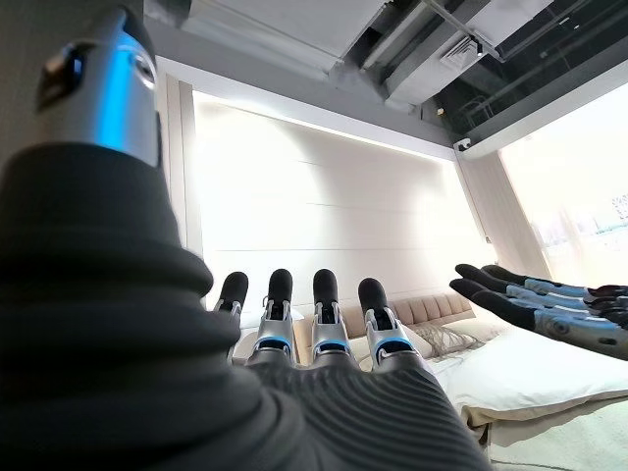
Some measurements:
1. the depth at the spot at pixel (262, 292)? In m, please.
Approx. 2.00 m.
